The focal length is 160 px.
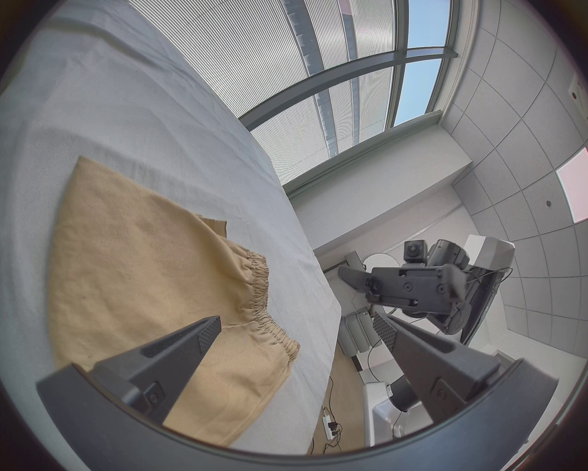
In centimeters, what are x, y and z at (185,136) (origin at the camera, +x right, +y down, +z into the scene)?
(-22.7, -20.6, 26.8)

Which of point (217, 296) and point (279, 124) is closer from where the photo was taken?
point (217, 296)

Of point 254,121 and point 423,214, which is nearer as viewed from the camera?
point 254,121

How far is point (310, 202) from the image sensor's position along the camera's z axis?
2.027 meters

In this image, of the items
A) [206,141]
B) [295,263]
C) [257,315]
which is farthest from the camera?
[295,263]

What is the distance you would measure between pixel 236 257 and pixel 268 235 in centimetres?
25.4

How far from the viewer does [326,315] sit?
616mm

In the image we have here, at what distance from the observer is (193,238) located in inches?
6.08

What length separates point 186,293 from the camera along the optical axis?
0.130 meters

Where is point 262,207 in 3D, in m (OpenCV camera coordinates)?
(-0.104, -0.094, 0.532)

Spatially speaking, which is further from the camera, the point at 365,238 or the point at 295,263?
the point at 365,238

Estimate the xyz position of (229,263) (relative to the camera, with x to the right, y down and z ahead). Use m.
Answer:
(-0.076, 0.033, 0.181)

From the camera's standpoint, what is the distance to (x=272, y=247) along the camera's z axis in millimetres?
430

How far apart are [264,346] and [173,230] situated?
0.157 metres

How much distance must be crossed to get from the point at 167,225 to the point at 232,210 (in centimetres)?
20.8

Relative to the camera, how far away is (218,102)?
67.2cm

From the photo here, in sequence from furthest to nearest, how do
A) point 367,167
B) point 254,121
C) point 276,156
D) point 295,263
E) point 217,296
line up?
point 367,167
point 276,156
point 254,121
point 295,263
point 217,296

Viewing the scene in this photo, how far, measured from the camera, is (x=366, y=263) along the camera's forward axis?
2.392 metres

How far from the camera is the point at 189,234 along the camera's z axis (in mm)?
150

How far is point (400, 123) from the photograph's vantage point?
1.779 m

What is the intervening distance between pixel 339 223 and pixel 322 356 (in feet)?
5.479

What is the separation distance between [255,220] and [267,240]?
0.204 ft

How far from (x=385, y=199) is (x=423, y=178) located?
63.6cm
